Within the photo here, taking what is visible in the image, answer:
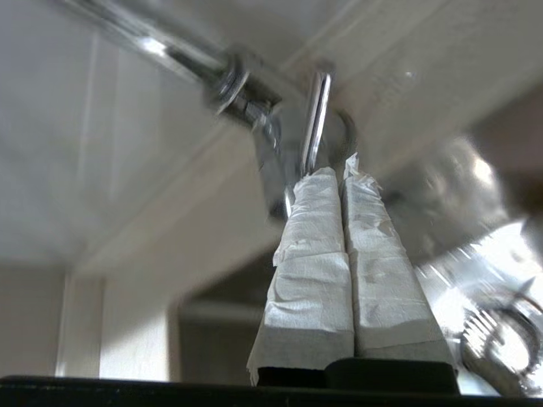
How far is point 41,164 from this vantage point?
1.205ft

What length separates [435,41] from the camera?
261 millimetres

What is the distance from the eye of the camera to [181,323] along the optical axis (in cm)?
42.1

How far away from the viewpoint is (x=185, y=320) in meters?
0.423

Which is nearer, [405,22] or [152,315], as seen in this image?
[405,22]

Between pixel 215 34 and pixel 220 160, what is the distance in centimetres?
13.3

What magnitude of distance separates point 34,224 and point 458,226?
472mm

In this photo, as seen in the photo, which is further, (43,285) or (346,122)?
(43,285)

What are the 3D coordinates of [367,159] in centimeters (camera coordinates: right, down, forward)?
(7.6, -3.5, 28.2)

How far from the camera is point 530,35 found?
0.214 metres

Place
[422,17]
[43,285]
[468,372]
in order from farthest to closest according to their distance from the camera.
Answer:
[43,285], [468,372], [422,17]

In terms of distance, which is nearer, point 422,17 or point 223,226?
point 422,17

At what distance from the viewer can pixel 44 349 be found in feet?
1.582

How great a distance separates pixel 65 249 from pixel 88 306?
92 mm

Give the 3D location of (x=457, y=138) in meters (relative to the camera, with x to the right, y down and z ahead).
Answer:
(0.132, -0.046, 0.248)

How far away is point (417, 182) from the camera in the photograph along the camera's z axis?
289 millimetres

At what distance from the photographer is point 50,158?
0.362 m

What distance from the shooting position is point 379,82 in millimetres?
290

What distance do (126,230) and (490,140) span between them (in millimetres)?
411

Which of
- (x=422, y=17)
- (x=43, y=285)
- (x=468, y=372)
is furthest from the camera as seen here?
(x=43, y=285)

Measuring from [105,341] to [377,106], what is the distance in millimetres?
458

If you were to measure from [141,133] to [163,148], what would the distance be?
2.6 cm

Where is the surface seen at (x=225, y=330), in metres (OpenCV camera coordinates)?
(-0.055, 0.154, 0.446)
